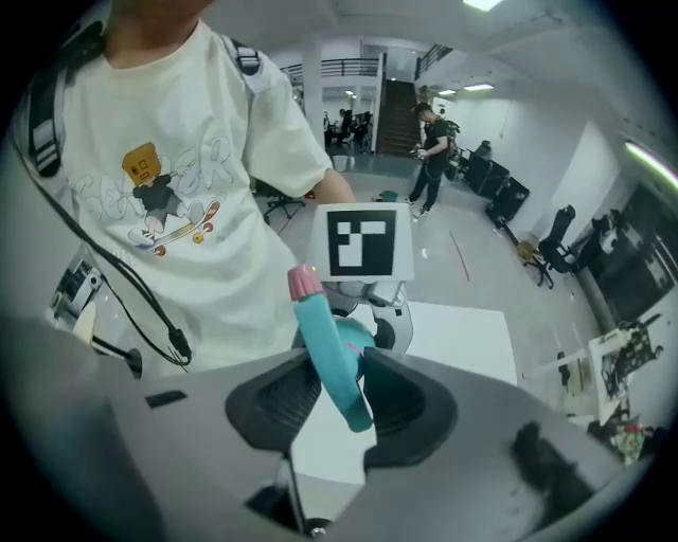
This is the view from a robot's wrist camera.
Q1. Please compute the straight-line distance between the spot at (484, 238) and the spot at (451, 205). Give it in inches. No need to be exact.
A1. about 38 in

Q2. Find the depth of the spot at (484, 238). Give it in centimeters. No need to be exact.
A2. about 206 cm

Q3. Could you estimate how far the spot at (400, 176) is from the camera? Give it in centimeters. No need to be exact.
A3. about 269 cm

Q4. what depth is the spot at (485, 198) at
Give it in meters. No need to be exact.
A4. about 2.45 m

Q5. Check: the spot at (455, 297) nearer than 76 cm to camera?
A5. no

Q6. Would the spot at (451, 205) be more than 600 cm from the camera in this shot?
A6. no

